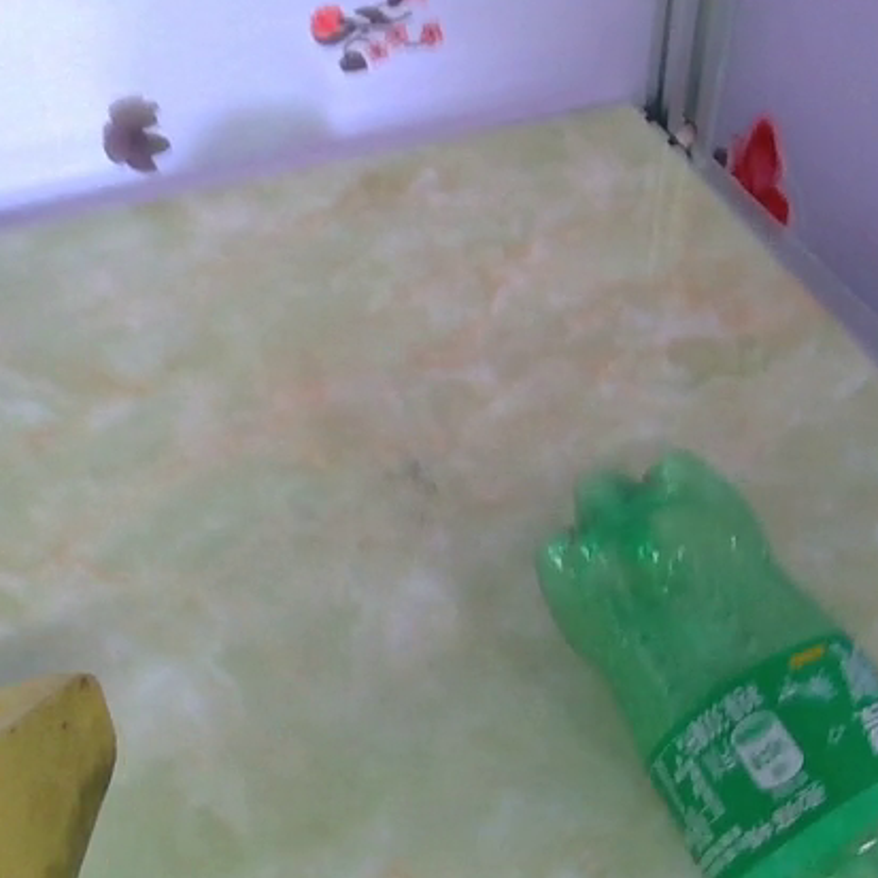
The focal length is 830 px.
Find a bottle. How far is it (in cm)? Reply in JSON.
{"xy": [783, 753], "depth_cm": 17.3}
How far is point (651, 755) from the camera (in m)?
0.195
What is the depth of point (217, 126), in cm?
44.4
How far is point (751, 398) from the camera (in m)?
0.321
